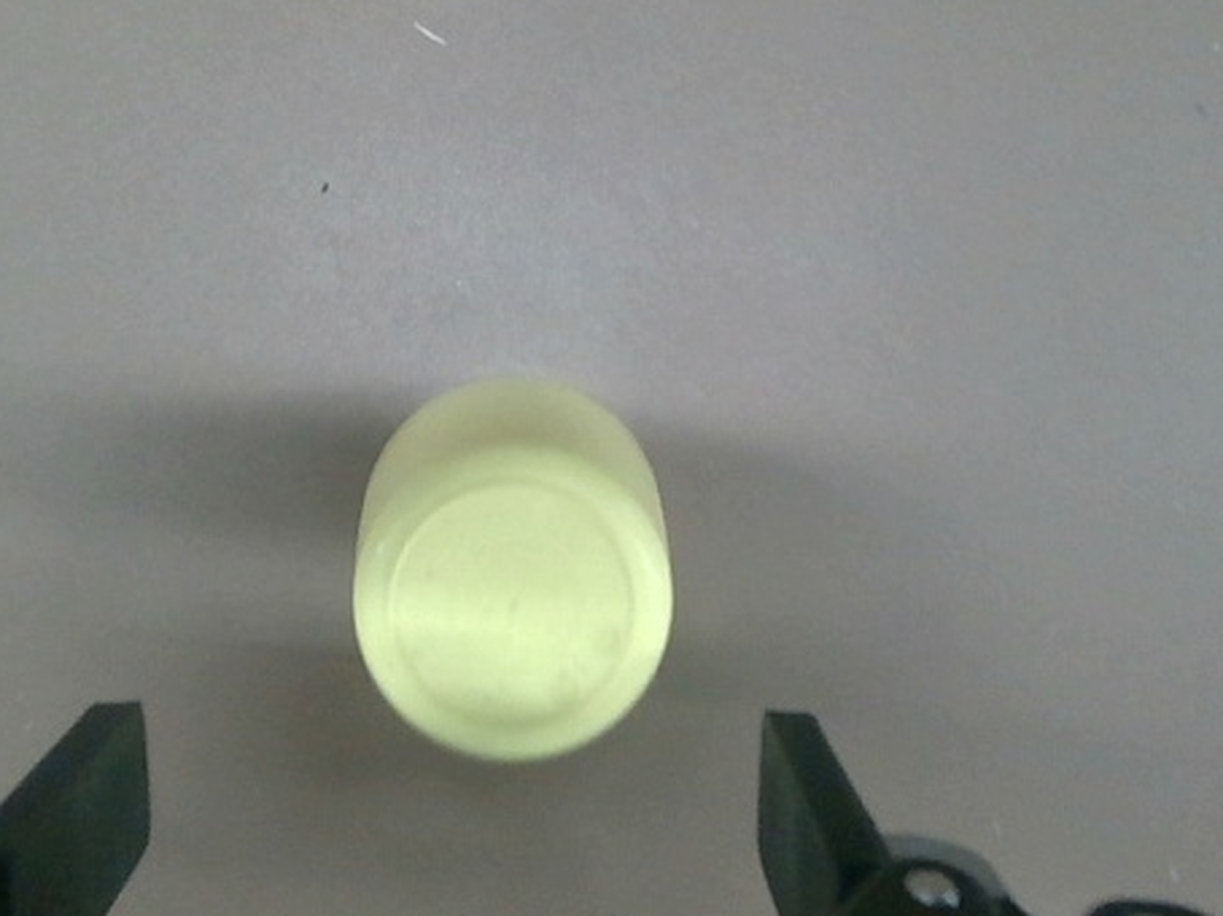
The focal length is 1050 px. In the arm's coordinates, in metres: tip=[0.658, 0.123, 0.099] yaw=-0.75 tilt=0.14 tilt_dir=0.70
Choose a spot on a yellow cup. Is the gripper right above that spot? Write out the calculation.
Yellow cup: at (510, 594)
Spot straight below the gripper: (468, 697)
Gap right in the picture ≈ 0.007 m
Gap up in the picture ≈ 0.019 m
Picture right, in the arm's axes = (cos(yaw), sin(yaw)) = (cos(-0.75), sin(-0.75)) = (0.732, -0.682)
Picture up, in the arm's axes = (-sin(yaw), cos(yaw)) = (0.682, 0.732)
Move = gap right × picture right + gap up × picture up = 0.007 × (0.732, -0.682) + 0.019 × (0.682, 0.732) = (0.018, 0.009) m
Target = tip + move = (0.658, 0.123) + (0.018, 0.009) = (0.676, 0.132) m
Distance to move = √(0.018² + 0.009²) = 0.02012 m
Lined up (within 0.02 m)? 0.02012 ≥ 0.02, so no
